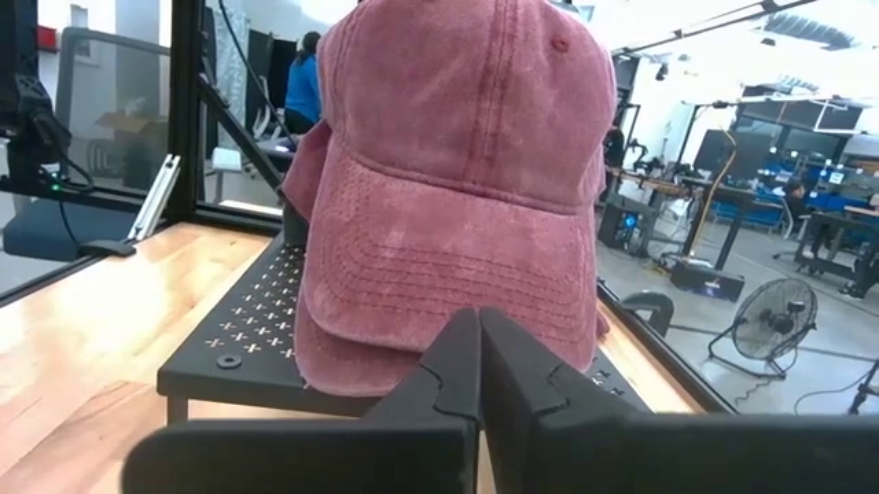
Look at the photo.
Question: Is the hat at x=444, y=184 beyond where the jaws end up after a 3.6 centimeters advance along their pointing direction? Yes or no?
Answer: yes

